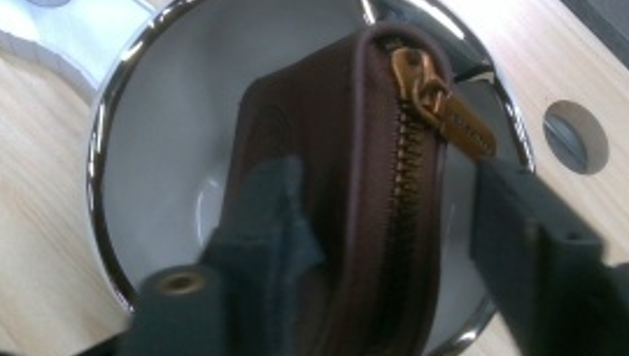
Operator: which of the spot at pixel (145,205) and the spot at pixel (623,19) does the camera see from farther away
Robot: The spot at pixel (623,19).
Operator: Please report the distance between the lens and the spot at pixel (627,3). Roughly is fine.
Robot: 58 inches.
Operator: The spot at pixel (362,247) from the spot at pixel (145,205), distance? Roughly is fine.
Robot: 3 inches.
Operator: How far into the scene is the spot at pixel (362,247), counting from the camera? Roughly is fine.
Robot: 3 inches.
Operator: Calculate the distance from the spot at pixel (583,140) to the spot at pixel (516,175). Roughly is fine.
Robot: 10 inches.
